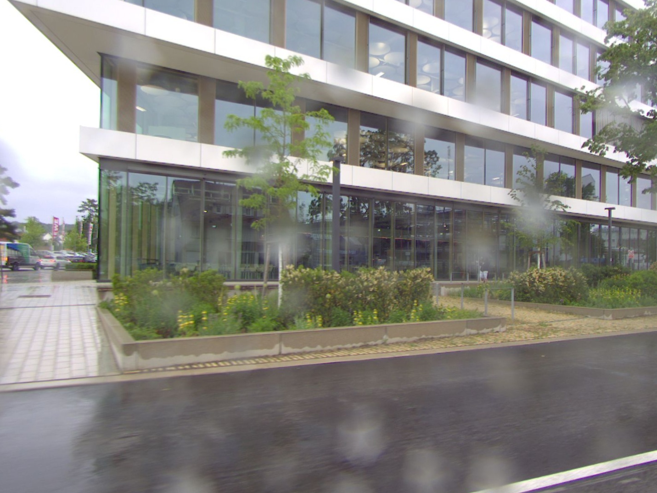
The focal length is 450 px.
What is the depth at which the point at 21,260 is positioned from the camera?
4431 cm

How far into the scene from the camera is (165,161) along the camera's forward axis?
20.9 m

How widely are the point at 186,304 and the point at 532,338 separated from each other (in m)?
6.78

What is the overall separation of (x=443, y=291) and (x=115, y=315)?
11602 mm

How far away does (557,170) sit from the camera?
57.3ft

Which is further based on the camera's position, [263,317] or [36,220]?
[36,220]

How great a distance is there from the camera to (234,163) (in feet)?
71.7

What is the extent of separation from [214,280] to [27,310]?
385cm

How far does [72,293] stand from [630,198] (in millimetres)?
43190

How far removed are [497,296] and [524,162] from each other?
19.4ft

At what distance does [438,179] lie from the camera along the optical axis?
27.9m

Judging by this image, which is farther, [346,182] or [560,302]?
[346,182]

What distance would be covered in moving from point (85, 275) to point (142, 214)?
959cm

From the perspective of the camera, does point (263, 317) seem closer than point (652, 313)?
Yes

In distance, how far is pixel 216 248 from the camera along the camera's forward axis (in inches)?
2224

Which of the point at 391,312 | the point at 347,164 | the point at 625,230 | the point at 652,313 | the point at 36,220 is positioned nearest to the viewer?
the point at 391,312

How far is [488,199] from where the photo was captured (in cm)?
3034

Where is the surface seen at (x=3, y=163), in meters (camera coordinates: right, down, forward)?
(-16.48, -4.03, 23.93)

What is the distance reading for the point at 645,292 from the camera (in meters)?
13.4

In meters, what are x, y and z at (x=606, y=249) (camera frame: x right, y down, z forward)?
(16.62, 0.15, 26.23)

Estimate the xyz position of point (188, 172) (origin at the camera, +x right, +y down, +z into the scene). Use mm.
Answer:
(-6430, -3250, 21232)

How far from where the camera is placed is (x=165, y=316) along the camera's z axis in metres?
8.56

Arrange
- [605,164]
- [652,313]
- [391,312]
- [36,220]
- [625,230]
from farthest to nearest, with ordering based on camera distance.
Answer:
[36,220] → [625,230] → [605,164] → [652,313] → [391,312]
